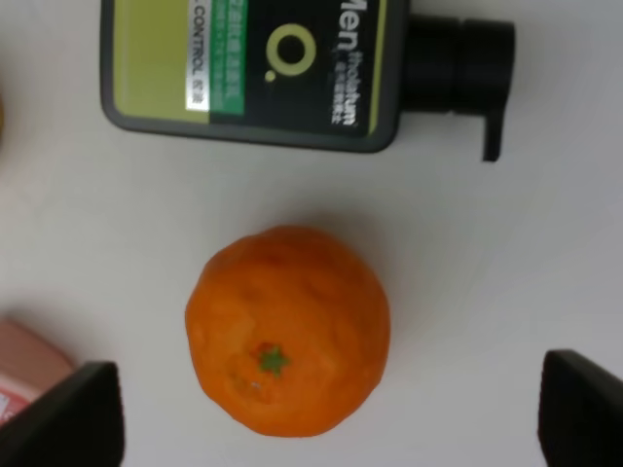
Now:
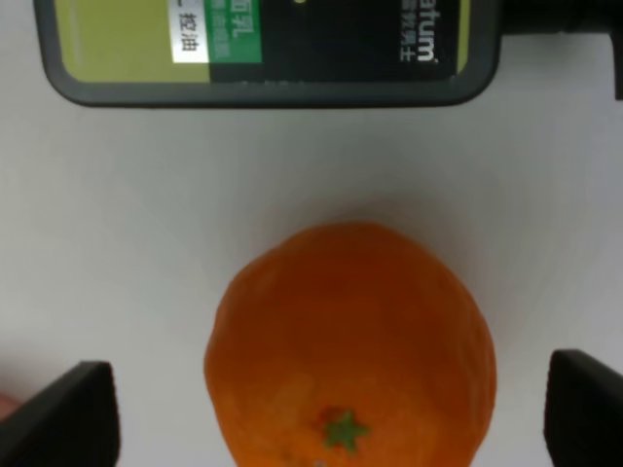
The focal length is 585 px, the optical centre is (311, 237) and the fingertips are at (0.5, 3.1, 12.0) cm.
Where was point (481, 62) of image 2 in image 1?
[385, 128]
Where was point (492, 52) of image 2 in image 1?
[392, 121]
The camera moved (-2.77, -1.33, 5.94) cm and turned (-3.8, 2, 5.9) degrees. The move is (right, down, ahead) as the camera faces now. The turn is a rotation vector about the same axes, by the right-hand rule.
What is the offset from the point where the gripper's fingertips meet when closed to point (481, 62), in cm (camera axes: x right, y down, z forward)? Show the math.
Same point in image 1: (385, 128)
Lens distortion: small
Without the rotation = (385, 128) rotated by (3.8, -2, -5.9) degrees = (352, 82)
Shift in x = 352 − 481 = -129 px
Pixels from centre = 352 − 311 = 41 px
Depth = (focal length × move right − pixels from centre × move ahead) / shift = (585 × (-2.77) − 41 × 5.94) / (-129) = (-1620.45 − 243.54) / (-129) = -1863.99 / (-129) = 14.4 cm
Right of the camera = (x − centre x) × depth / focal length = (481 − 311) × 14.4 / 585 = 4.2 cm
Down from the camera = (y − centre y) × depth / focal length = (62 − 237) × 14.4 / 585 = -4.3 cm
From the fingertips = (right, down, depth) − fingertips = (4.2, -4.3, 14.4) − (0.5, 3.1, 12.0) = (3.7, -7.4, 2.4) cm
Is that point where the fingertips would close? no
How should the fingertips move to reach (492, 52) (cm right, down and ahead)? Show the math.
Same point in image 1: (392, 121)
Lens distortion: small
Without the rotation = (392, 121) rotated by (3.8, -2, -5.9) degrees = (358, 74)
Shift in x = 358 − 492 = -134 px
Pixels from centre = 358 − 311 = 47 px
Depth = (focal length × move right − pixels from centre × move ahead) / shift = (585 × (-2.77) − 47 × 5.94) / (-134) = (-1620.45 − 279.18) / (-134) = -1899.63 / (-134) = 14.2 cm
Right of the camera = (x − centre x) × depth / focal length = (492 − 311) × 14.2 / 585 = 4.4 cm
Down from the camera = (y − centre y) × depth / focal length = (52 − 237) × 14.2 / 585 = -4.5 cm
From the fingertips = (right, down, depth) − fingertips = (4.4, -4.5, 14.2) − (0.5, 3.1, 12.0) = (3.9, -7.6, 2.2) cm
Is that point where the fingertips would close? no
